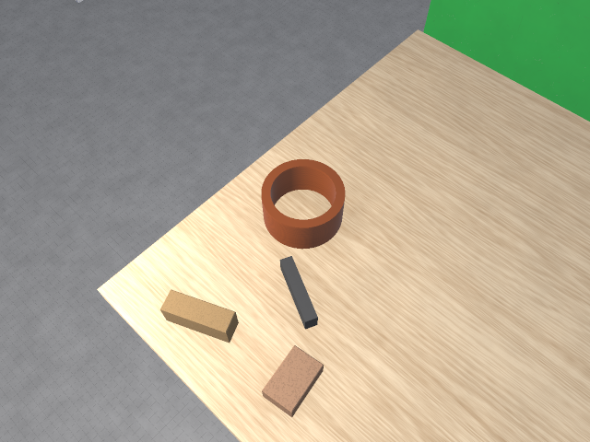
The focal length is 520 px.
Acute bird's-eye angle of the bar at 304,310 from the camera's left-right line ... 69 degrees
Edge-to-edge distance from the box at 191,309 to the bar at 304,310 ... 65 mm
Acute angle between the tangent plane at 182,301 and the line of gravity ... 90 degrees
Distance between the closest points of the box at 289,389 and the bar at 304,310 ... 28 mm
